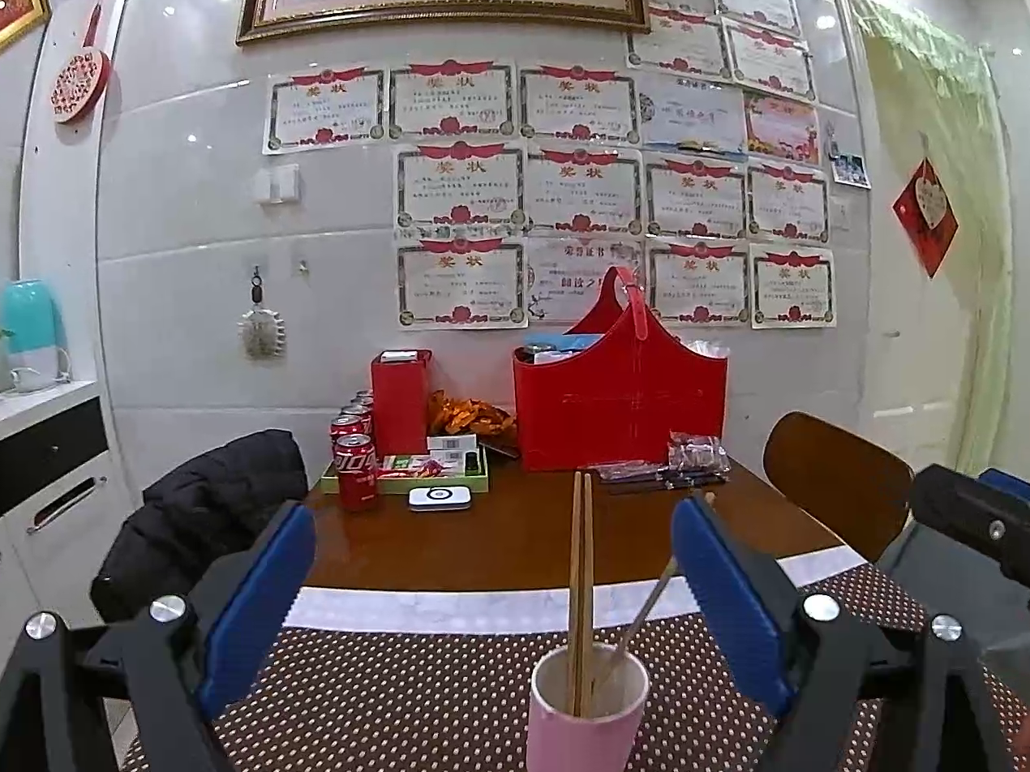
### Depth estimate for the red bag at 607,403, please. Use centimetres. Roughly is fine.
around 90cm

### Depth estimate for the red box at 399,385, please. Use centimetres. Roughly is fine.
around 94cm

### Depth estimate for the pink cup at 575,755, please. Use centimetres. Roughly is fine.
around 26cm

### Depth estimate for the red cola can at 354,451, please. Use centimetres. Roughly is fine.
around 76cm

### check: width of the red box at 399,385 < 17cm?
yep

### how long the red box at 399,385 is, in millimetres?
around 180mm

